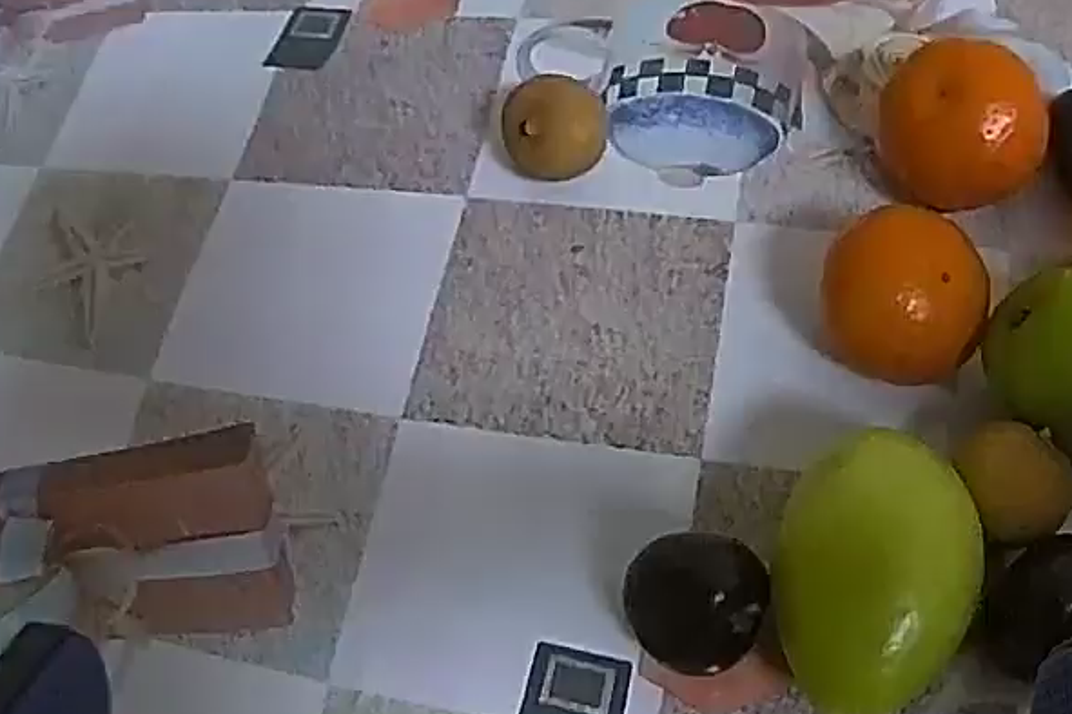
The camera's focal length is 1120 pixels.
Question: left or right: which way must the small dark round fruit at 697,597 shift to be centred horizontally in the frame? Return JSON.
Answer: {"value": "left"}

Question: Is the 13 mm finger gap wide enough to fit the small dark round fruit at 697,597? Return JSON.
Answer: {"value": false}

